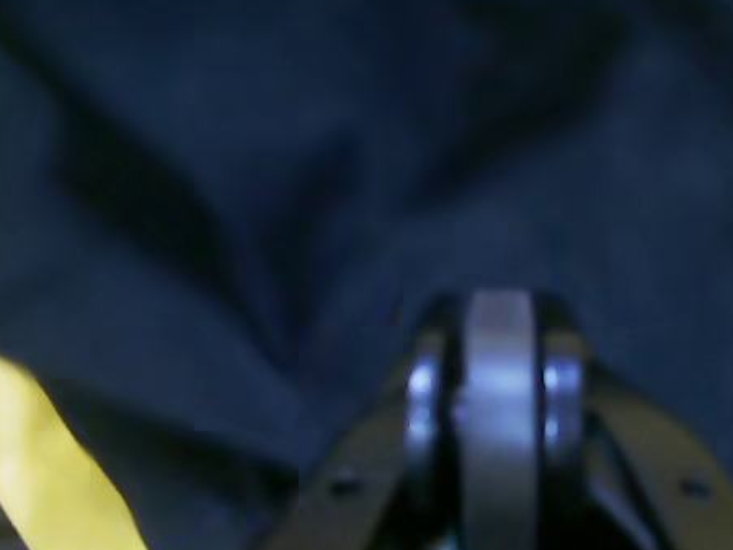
**How far is the surface at (152, 371) beyond the surface at (707, 178) as seen from the camera?**
41 mm.

**Report the depth value at the surface at (704, 85).**
187 mm.

**What's the as-the-crow-flies distance from the surface at (152, 371) to the surface at (373, 338)?**
56 mm.

**Is the surface at (652, 304) at less than 98 mm from the camera? (Y/N)**
N.

**At what distance from the camera does the surface at (373, 338) appear?**
204 mm.

**What is the distance between the camera and the surface at (619, 199)?**
189 mm.

